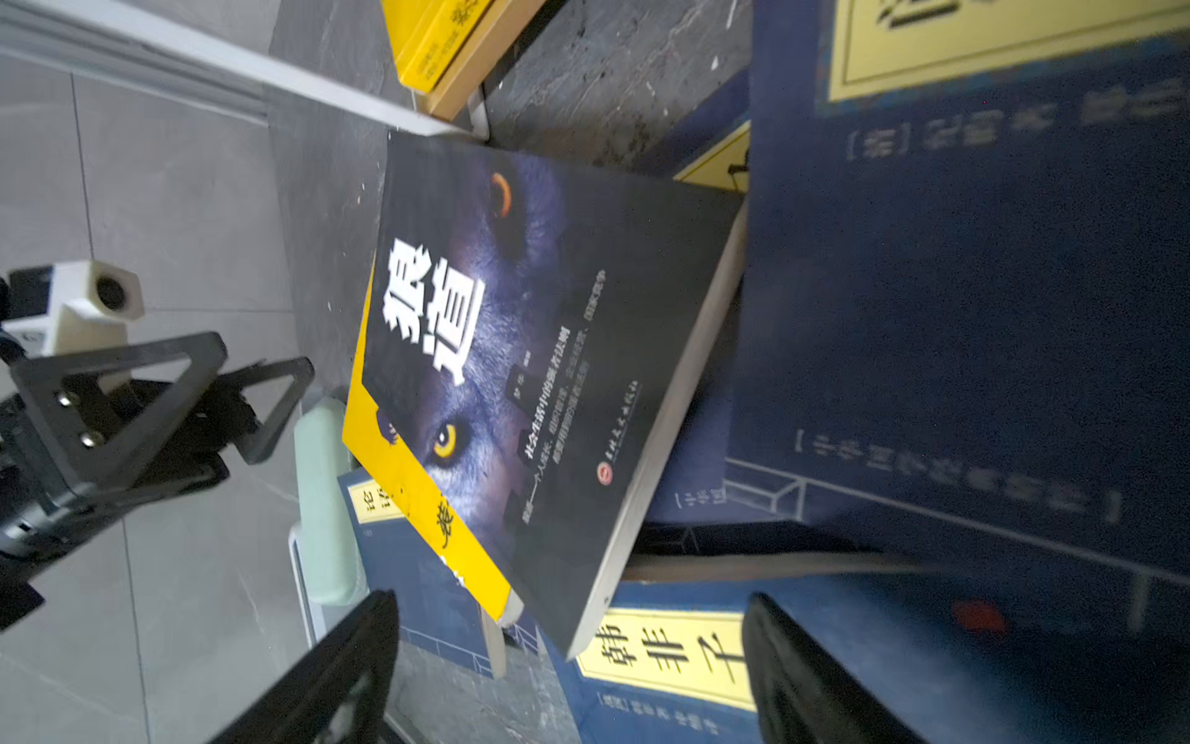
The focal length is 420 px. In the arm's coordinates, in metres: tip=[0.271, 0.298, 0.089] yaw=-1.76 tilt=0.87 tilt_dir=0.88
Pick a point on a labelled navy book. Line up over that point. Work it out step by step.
Labelled navy book: at (670, 649)
Where the gripper would land: (712, 514)
Error right in the picture: about -0.006 m
Error up in the picture: about -0.040 m
Picture right, in the arm's axes = (cos(yaw), sin(yaw)) = (cos(-1.76), sin(-1.76)) = (-0.188, -0.982)
Picture up, in the arm's axes = (-sin(yaw), cos(yaw)) = (0.982, -0.188)
Move = error right * picture right + error up * picture up = -0.006 * (-0.188, -0.982) + (-0.040) * (0.982, -0.188) = (-0.038, 0.013) m
Goal = tip + move = (0.271, 0.298) + (-0.038, 0.013) = (0.233, 0.311) m
Distance to move = sqrt((-0.038)^2 + 0.013^2) = 0.040 m
Already lined up (within 0.02 m)? 0.040 >= 0.02, so no
